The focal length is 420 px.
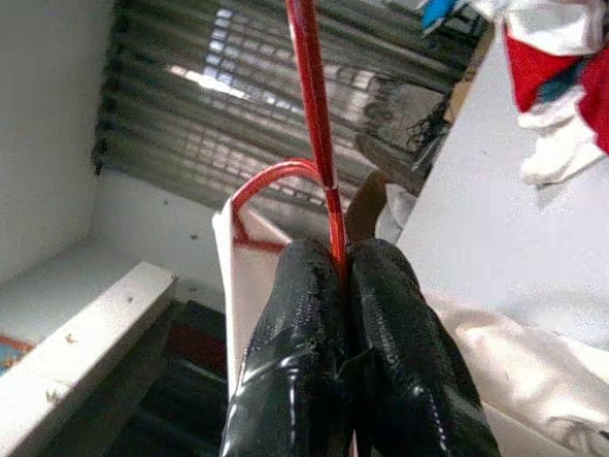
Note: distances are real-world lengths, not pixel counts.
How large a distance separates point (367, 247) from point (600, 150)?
33.2 centimetres

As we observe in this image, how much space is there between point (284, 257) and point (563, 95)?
0.422m

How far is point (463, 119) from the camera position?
81.5 cm

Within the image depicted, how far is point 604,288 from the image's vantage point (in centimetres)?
26.9

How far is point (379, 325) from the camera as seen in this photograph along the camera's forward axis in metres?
0.065

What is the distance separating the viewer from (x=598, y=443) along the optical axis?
0.217 metres

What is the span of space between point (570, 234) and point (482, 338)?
130 mm

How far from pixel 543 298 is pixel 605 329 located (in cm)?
7.7

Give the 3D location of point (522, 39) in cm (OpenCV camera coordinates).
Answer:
(20.7, -17.9, 38.4)

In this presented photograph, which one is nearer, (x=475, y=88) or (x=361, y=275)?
(x=361, y=275)

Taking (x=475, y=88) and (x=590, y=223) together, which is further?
(x=475, y=88)

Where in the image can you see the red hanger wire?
[315, 107]

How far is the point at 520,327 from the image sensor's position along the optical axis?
0.276 m

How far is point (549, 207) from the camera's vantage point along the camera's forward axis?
0.372 metres

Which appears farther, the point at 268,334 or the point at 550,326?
the point at 550,326

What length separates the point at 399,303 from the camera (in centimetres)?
6.9

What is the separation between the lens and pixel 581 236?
0.312 m

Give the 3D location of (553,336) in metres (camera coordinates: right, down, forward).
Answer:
(0.167, 0.073, 0.273)
